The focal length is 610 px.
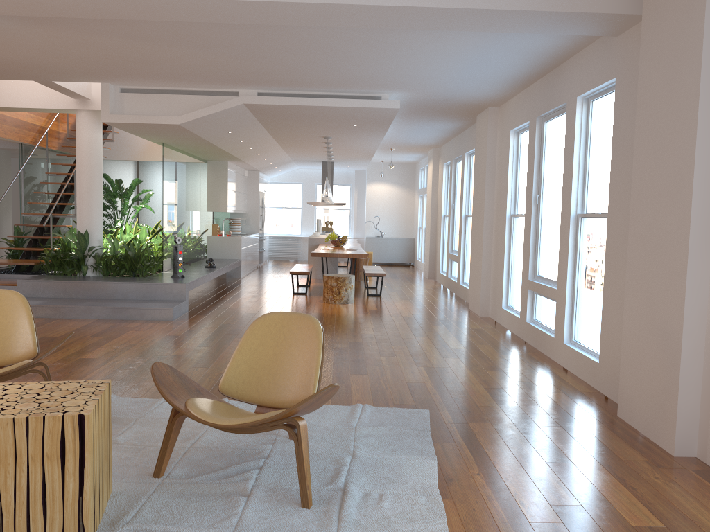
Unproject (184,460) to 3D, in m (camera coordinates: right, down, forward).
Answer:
(-0.87, 0.98, 3.11)

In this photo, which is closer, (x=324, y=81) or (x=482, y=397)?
(x=482, y=397)

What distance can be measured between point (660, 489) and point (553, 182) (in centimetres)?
360

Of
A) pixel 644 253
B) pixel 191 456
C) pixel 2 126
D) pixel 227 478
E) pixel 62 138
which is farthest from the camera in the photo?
pixel 62 138

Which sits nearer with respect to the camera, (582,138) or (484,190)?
(582,138)

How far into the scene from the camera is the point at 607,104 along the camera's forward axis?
4893 mm

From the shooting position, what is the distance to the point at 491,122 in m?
7.88

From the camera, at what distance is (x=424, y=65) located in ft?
19.0

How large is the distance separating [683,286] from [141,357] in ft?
13.7

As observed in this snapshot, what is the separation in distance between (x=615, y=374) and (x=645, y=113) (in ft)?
5.97

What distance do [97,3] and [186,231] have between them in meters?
6.54

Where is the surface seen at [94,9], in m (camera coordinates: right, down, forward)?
(-1.77, -1.75, 4.18)

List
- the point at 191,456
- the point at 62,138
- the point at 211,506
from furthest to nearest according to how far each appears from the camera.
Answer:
the point at 62,138 → the point at 191,456 → the point at 211,506

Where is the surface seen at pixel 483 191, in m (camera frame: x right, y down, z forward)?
(1.68, -0.97, 8.03)

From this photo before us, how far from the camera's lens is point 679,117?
340 cm

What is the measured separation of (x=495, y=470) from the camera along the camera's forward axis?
3.12 m

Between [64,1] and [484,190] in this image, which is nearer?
[64,1]

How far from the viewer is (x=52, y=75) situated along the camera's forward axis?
6.66 m

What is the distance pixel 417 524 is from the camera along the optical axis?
2.54 m

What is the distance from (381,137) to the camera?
9734mm

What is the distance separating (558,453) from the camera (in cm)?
337

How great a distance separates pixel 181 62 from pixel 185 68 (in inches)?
10.2

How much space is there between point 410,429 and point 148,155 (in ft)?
33.9
